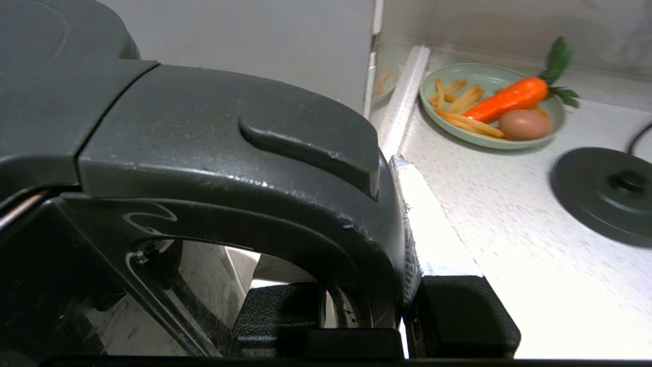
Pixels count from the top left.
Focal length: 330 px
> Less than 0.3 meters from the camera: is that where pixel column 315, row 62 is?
Yes.
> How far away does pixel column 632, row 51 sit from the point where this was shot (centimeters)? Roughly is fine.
47 centimeters.
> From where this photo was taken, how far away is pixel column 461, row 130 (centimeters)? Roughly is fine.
43 centimeters.
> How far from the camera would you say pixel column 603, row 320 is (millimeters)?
285 millimeters.
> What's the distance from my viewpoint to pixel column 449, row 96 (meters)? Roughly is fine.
0.50 meters.
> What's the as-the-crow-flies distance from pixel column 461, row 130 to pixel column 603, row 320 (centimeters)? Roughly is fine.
25 centimeters.
